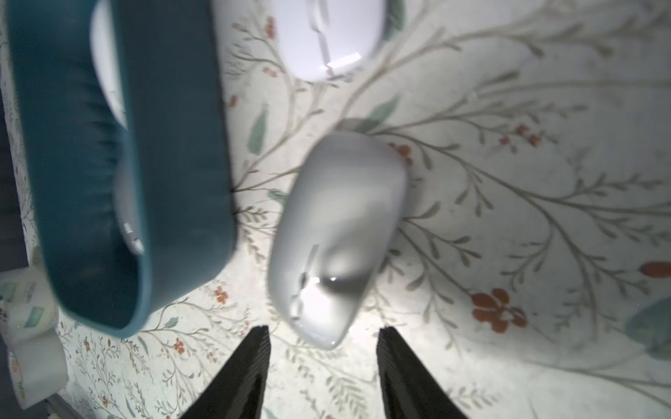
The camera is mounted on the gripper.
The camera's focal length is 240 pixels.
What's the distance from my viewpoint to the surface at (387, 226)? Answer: 4.1 in, roughly.
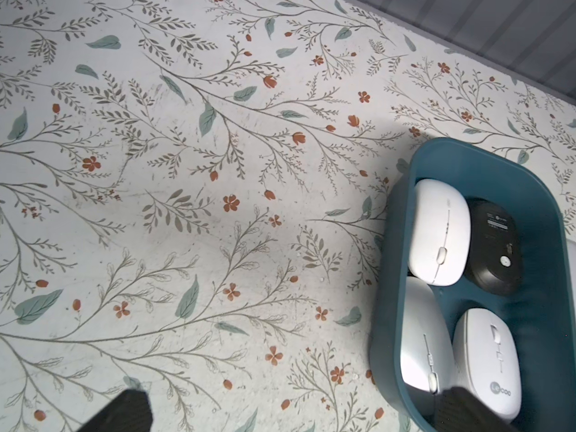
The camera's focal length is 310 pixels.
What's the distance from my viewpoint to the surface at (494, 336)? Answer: 11.0 in, roughly.
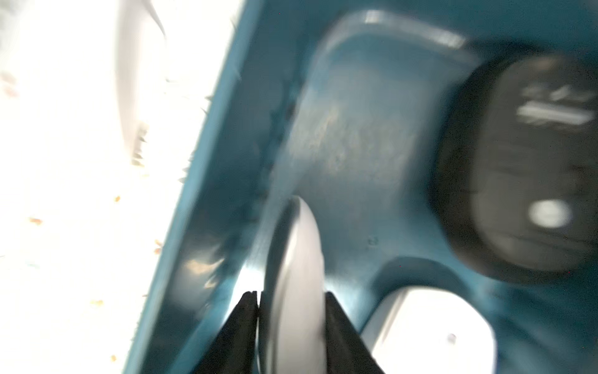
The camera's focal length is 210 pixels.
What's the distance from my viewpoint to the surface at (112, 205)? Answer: 5.0 in, roughly.
